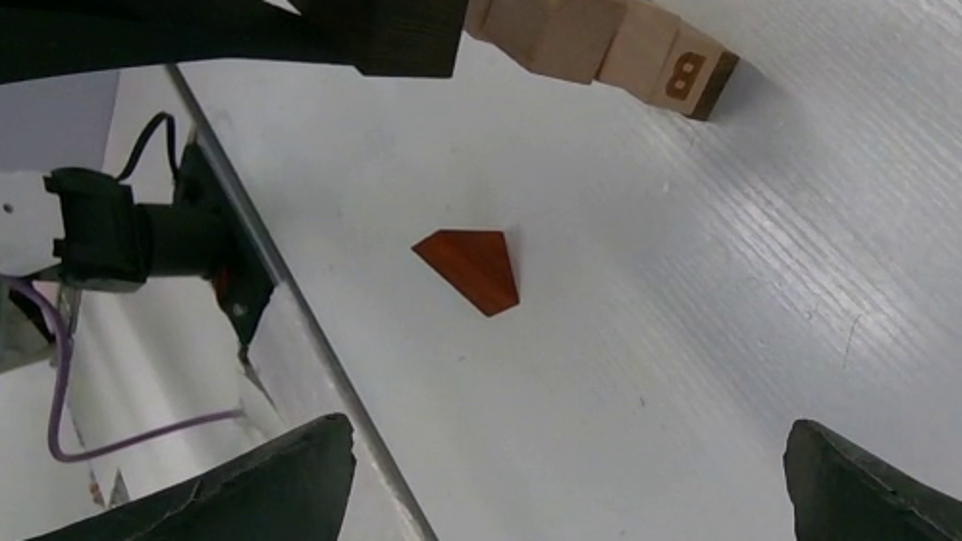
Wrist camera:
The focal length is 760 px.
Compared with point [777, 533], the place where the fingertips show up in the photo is higher.
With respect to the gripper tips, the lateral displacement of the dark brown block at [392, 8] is 50 millimeters to the left.
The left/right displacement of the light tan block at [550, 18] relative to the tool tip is 10 millimeters to the left.
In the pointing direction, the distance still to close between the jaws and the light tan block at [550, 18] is 147 millimeters.
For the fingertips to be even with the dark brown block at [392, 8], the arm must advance 116 millimeters.
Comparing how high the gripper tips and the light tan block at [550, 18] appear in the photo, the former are lower.
